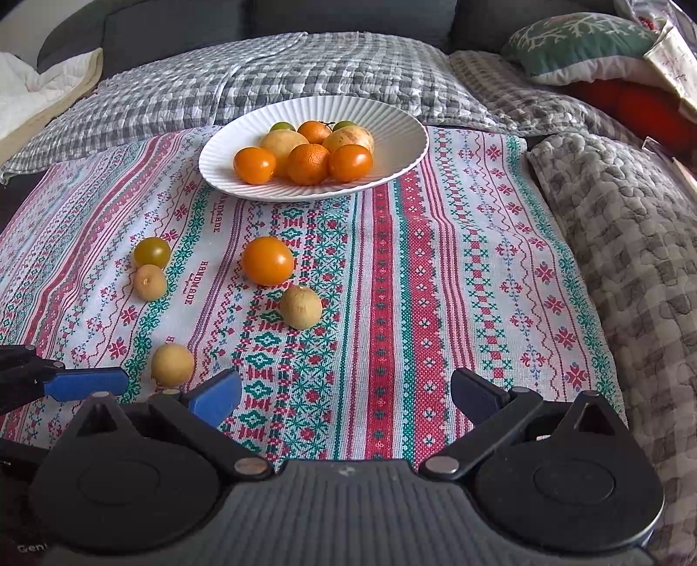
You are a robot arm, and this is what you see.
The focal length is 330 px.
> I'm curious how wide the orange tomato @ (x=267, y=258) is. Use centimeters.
approx. 3.4 cm
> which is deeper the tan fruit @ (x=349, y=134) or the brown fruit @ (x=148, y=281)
the tan fruit
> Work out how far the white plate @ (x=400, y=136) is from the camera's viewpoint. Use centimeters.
approx. 28.6 cm
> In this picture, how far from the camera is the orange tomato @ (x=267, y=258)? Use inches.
approx. 8.1 in
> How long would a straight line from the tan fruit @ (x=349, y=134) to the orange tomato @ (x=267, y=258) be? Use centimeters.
approx. 13.3 cm
